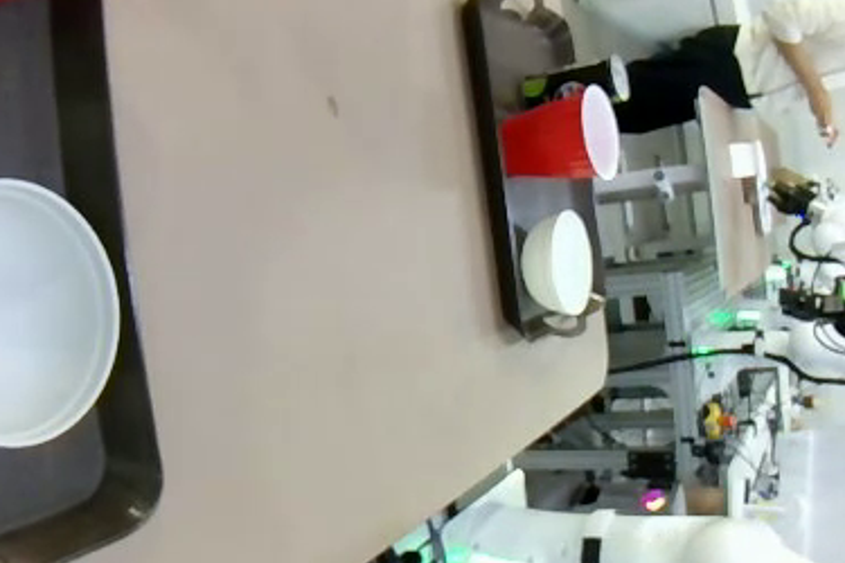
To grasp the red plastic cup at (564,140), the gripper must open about 7.9 cm.
